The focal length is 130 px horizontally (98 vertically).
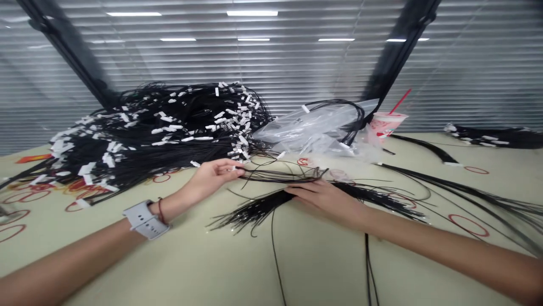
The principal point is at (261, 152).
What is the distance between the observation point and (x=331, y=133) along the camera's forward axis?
386mm

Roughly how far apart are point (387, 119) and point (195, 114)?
1.946 feet

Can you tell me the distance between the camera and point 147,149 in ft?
1.097

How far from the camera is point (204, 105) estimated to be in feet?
1.311

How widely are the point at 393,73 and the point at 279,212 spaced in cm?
67.6

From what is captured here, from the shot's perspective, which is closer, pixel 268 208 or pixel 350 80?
pixel 268 208

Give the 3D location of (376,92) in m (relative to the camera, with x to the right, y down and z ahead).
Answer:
(0.431, -0.295, 0.498)

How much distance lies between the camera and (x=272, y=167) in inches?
14.33

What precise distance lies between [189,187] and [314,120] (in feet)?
1.171

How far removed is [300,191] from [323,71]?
2.526 feet

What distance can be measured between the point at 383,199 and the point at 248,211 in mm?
262

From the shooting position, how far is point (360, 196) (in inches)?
10.44

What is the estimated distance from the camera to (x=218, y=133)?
0.358 m

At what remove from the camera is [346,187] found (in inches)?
11.07

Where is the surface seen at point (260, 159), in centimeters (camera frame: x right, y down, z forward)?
(-0.3, 3.1, 40.2)

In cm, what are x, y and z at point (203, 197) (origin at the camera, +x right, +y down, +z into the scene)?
(-8.7, 9.0, 20.1)

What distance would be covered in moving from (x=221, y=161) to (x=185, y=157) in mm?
155

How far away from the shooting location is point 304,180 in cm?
21.3

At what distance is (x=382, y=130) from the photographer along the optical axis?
17.78 inches
